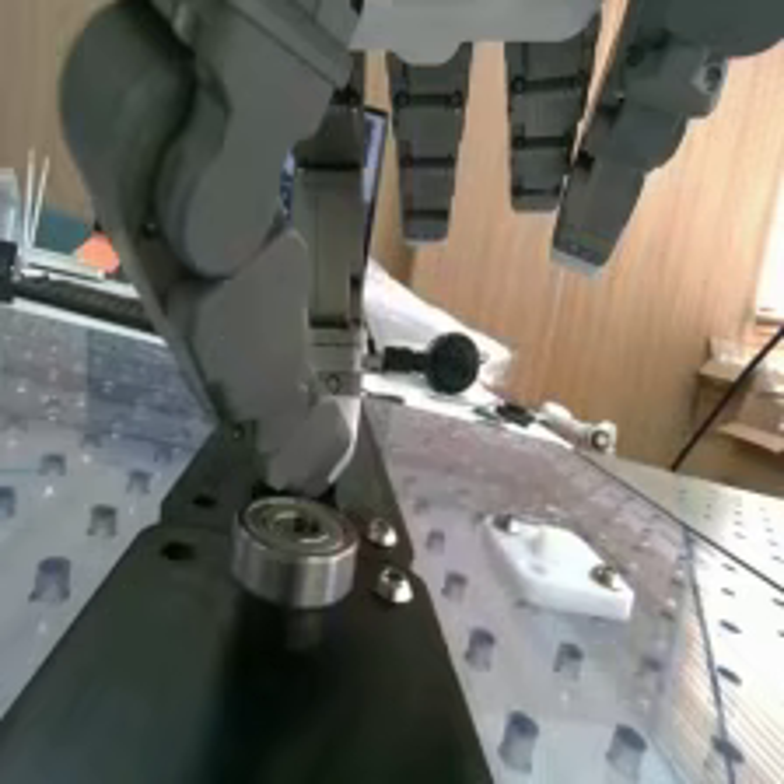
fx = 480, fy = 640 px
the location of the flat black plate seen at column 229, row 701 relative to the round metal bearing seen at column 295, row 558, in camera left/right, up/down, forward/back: 0.8 cm to the left, 1.4 cm down and 1.0 cm back
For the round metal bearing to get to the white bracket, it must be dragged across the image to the right.
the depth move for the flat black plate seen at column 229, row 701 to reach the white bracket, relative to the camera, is farther
